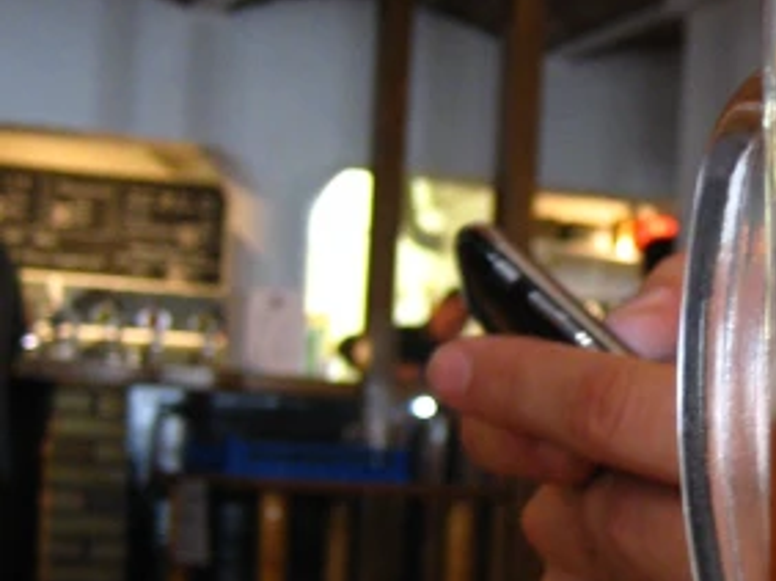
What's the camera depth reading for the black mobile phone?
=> 94.4 centimeters
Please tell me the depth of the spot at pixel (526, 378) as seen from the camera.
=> 88.6 centimeters
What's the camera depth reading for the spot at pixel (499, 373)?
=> 89.1 centimeters
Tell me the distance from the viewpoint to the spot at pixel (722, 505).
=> 77.1 centimeters
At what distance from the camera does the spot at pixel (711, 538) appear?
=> 76.9 centimeters
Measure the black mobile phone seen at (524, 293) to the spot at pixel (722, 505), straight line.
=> 19.4 centimeters
